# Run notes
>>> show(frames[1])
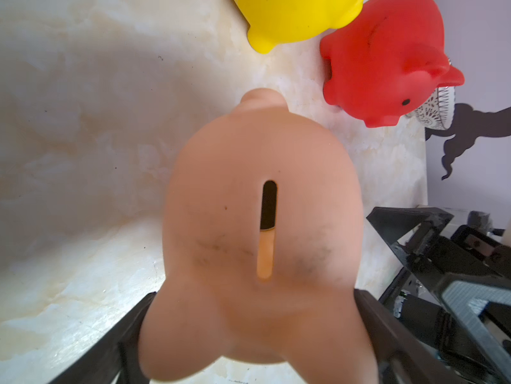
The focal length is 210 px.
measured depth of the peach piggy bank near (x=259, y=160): 72 millimetres
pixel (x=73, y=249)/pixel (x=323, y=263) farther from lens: pixel (x=73, y=249)
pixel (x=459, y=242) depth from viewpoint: 209 millimetres
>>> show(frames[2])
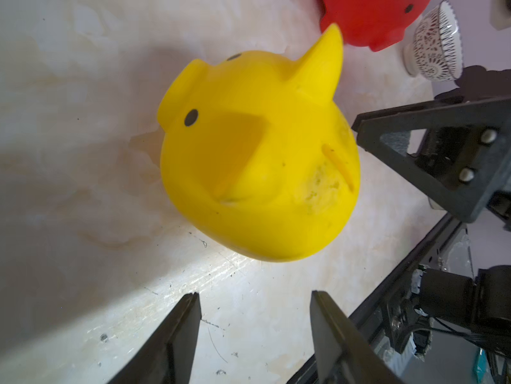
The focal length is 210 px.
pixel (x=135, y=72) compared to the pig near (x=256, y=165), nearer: the pig near (x=256, y=165)
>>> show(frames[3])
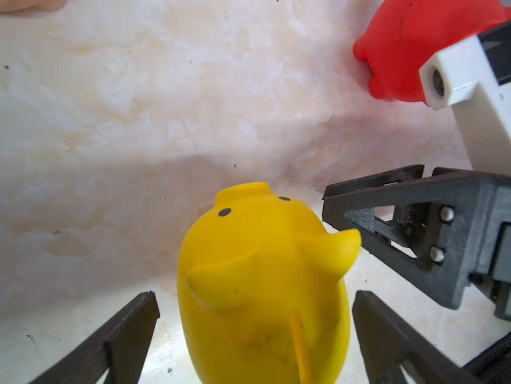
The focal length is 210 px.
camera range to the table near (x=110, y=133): 169 millimetres
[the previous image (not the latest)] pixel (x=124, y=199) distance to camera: 135 millimetres
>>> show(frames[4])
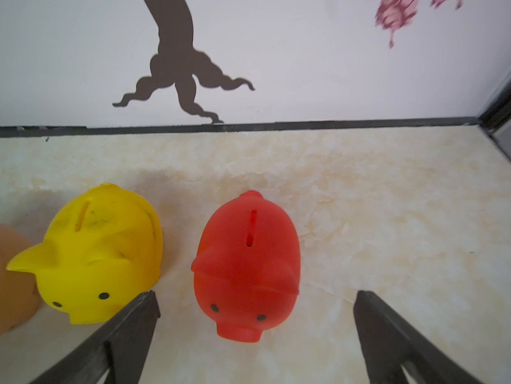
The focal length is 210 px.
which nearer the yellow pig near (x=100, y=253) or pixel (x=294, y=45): the yellow pig near (x=100, y=253)
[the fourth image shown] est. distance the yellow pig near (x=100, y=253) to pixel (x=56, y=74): 341 millimetres
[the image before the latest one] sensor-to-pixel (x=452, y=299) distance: 116 millimetres
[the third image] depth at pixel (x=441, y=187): 113 millimetres
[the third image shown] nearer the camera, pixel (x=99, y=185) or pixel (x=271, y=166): pixel (x=99, y=185)
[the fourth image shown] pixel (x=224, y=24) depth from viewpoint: 301 millimetres
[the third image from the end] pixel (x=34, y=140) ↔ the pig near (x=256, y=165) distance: 128 millimetres
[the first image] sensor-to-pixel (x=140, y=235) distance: 143 millimetres
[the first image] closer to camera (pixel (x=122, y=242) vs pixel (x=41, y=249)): pixel (x=41, y=249)
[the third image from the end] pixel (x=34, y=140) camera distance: 112 millimetres
